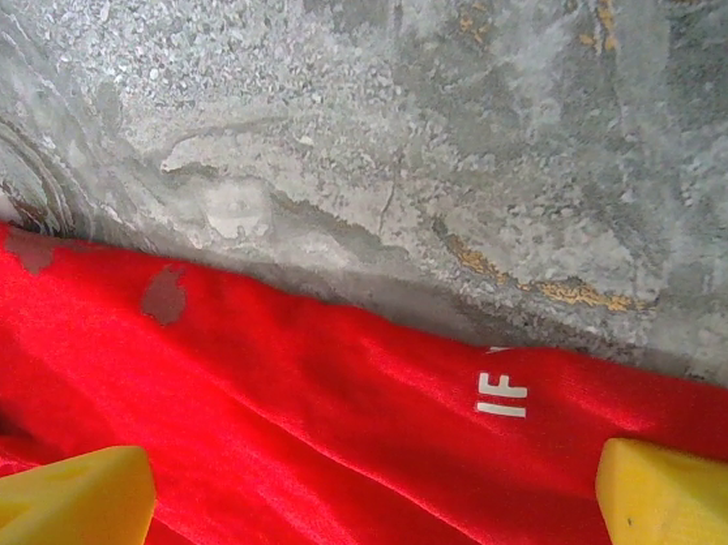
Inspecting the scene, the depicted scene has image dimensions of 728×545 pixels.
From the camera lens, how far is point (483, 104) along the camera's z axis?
8.4 cm

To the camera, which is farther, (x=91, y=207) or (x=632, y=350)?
(x=91, y=207)

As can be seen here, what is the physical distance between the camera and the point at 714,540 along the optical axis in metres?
0.064

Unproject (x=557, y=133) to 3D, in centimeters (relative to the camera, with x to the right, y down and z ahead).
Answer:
(3.1, -2.2, 8.0)

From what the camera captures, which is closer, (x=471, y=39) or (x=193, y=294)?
(x=471, y=39)

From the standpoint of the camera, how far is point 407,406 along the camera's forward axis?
4.23 inches

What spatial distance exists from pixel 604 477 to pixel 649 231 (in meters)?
0.046

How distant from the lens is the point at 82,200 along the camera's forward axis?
6.56 inches

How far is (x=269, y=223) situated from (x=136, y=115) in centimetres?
5.0

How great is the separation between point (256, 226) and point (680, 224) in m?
0.089

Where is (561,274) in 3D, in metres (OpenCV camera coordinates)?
(0.034, 0.000, 0.088)

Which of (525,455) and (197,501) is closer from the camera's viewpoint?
(525,455)

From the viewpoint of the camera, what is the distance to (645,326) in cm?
8.3

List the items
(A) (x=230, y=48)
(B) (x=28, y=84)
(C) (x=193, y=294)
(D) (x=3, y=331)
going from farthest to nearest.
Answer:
(D) (x=3, y=331) → (B) (x=28, y=84) → (C) (x=193, y=294) → (A) (x=230, y=48)

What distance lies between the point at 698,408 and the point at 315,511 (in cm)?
9.2

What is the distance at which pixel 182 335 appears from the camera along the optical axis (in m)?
0.136

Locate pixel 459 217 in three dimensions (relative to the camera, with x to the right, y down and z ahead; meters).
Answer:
(0.018, -0.010, 0.095)

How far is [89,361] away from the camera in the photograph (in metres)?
0.169

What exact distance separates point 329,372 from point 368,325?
0.049ft

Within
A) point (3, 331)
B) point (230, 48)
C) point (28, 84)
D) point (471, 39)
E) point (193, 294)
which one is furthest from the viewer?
point (3, 331)

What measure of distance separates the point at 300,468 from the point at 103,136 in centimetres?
10.8

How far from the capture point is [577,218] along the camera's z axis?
8.3cm

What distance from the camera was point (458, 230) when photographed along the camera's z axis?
0.314 ft
